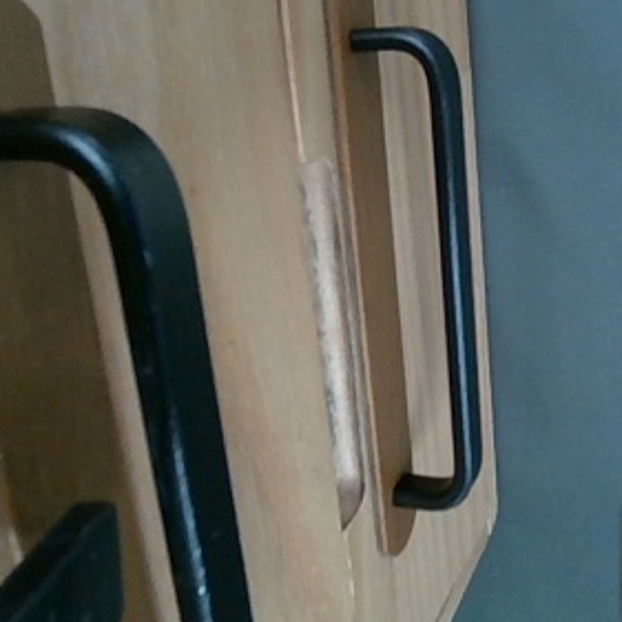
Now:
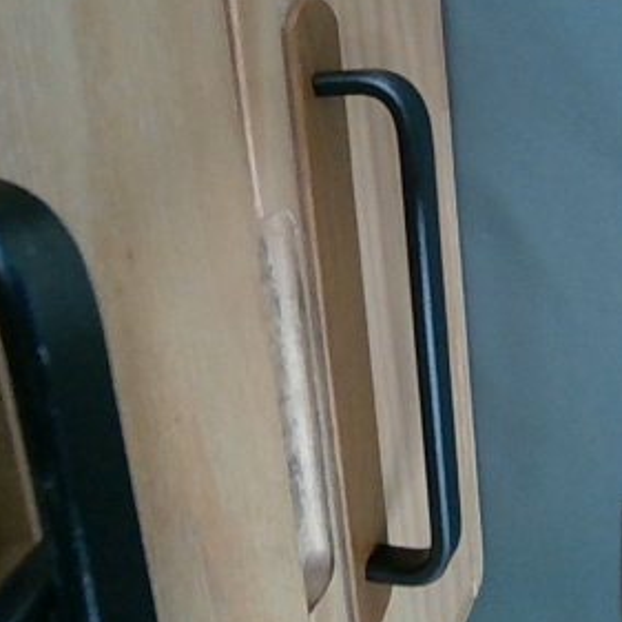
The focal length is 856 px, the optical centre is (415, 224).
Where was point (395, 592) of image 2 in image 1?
[418, 516]
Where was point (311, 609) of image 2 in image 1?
[344, 527]
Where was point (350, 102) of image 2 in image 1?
[383, 59]
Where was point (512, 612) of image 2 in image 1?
[524, 550]
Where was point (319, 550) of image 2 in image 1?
[351, 475]
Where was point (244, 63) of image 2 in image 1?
[289, 18]
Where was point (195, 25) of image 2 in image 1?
out of view
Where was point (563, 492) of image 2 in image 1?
[574, 437]
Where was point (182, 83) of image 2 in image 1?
[237, 35]
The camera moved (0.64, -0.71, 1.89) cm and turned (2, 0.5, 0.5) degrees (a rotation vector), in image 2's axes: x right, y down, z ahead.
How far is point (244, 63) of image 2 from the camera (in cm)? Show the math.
In image 1: (289, 18)
Lens distortion: small
With the camera's turn undone = (289, 18) rotated by (-2, -0.5, -0.5) degrees = (281, 50)
Parallax in x = 281 - 244 = 37 px
Pixels from centre = 281 - 415 = -134 px
Depth = (focal length * move right - pixels from centre * move ahead) / parallax = (856 * 0.64 - (-134) * 1.89) / 37 = (547.84 - (-253.26)) / 37 = 801.1 / 37 = 21.7 cm
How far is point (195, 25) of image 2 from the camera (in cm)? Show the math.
In image 1: out of view, so can't triangulate
Estimated depth ~ 20.2 cm
